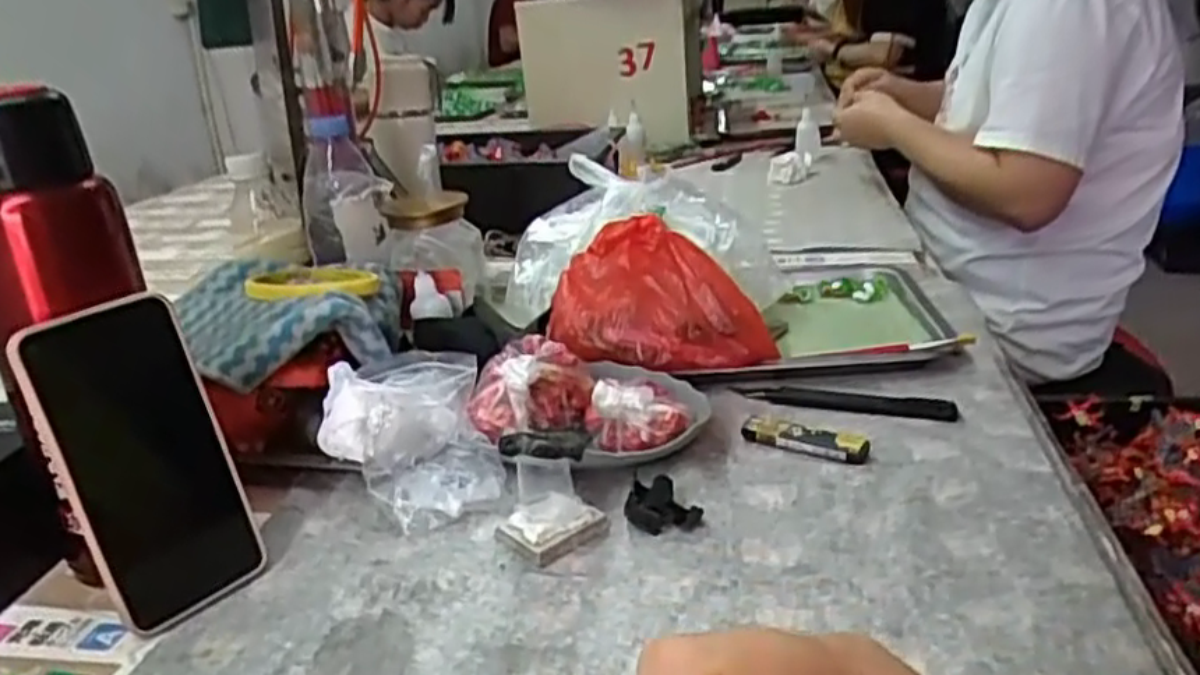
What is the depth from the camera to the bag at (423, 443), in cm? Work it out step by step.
Edge pixels: (318, 444), (495, 445)
Physical size parallel to the image plane ≈ 11.1 cm
Apparent size = √((495 − 318)² + (445 − 444)²) = 177 px
Focal length ≈ 900 px
Depth = focal length × physical size ÷ apparent size = 900 × 11.1 ÷ 177 = 56.4 cm
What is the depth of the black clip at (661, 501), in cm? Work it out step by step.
Edge pixels: (623, 510), (703, 510)
Physical size parallel to the image plane ≈ 4.6 cm
Apparent size = 703 − 623 = 80 px
Depth = focal length × physical size ÷ apparent size = 900 × 4.6 ÷ 80 = 51.8 cm
